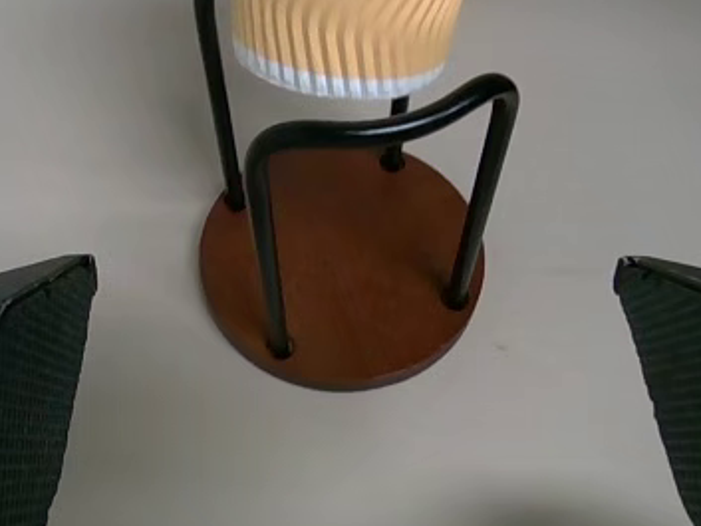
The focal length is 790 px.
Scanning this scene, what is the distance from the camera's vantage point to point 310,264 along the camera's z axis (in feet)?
0.918

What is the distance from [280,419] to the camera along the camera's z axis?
0.266 meters

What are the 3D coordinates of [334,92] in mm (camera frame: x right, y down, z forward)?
(-4, -43, 194)

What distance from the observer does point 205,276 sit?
0.275 meters

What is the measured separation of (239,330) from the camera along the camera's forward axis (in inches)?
10.46

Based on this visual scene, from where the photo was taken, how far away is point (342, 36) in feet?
0.603

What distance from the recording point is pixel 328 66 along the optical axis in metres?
0.189

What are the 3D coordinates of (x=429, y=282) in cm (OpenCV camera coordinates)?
(2.7, 0.7, 28.0)

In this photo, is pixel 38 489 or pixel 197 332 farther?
pixel 197 332

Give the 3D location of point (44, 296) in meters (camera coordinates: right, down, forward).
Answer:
(-0.034, 0.004, 0.083)

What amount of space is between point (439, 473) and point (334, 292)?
0.069 meters

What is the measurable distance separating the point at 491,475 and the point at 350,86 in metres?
0.139

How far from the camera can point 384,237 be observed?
287 mm

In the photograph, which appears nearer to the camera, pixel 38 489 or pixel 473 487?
pixel 38 489

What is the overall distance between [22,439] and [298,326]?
19.3cm

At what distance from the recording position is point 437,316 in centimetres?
27.3

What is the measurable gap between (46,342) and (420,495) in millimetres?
194

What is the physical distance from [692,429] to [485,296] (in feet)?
0.666

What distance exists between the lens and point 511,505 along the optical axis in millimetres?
256

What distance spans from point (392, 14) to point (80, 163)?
0.178 metres

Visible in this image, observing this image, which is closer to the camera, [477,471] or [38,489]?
[38,489]
